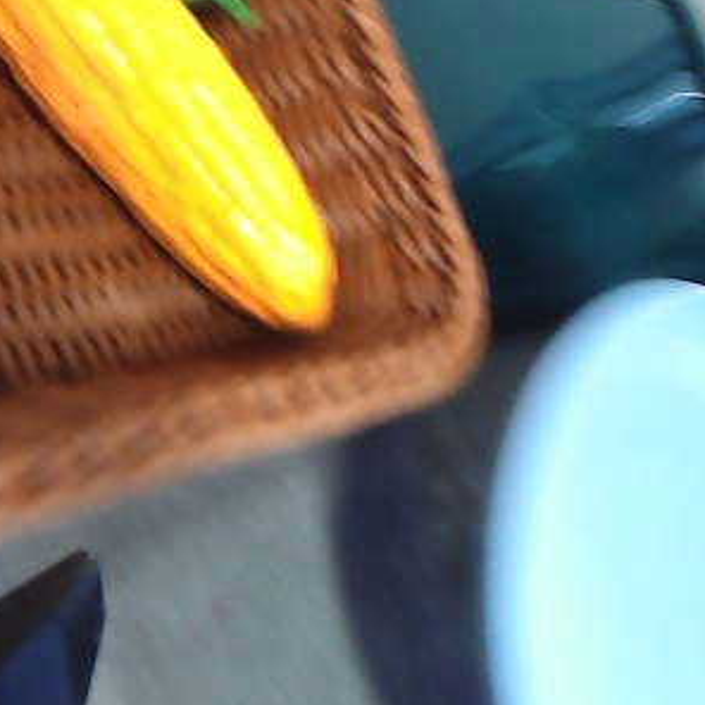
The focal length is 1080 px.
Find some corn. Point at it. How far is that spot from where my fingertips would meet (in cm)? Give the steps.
Where the fingertips would meet: at (429, 575), depth ≈ 12.3 cm
Corn: at (98, 39), depth ≈ 27.1 cm
Forward = object depth - fingertip depth = 27.1 - 12.3 = 14.8 cm
Right of the fingertips ≈ -8.1 cm
Down from the fingertips ≈ -9.9 cm
Total distance = √(forward² + right² + down²) = √(14.8² + (-8.1)² + (-9.9)²) = 19.6 cm
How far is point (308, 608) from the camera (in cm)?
31.2
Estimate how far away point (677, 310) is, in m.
0.397
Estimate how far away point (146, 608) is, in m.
0.283
